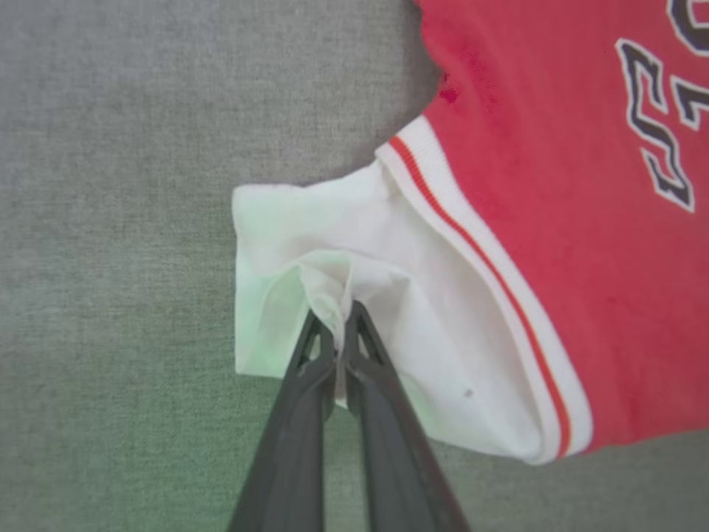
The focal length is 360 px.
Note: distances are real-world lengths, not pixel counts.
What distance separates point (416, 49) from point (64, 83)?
12.6cm

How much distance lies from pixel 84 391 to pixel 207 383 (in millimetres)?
38

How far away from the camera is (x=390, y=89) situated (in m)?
0.13

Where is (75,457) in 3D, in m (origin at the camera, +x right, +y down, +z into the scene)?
(-0.088, 0.060, 0.109)

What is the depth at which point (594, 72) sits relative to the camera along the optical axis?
138 millimetres

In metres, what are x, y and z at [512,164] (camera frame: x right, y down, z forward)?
(0.054, -0.035, 0.125)

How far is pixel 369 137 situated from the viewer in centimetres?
12.8

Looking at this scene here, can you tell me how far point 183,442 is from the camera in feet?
0.37

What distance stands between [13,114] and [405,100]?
0.445 feet

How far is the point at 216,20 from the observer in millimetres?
127

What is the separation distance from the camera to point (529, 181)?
126 millimetres

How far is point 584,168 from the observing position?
13.2cm

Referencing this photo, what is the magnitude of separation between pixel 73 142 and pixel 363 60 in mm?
105

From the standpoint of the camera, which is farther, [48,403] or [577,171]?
[577,171]

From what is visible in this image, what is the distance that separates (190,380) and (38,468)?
5.5 cm

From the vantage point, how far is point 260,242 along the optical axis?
0.11 m

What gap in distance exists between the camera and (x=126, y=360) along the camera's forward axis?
11.2cm

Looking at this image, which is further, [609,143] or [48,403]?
[609,143]

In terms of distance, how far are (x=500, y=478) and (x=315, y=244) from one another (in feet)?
0.34

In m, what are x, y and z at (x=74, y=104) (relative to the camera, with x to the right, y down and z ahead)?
(-0.096, -0.055, 0.116)
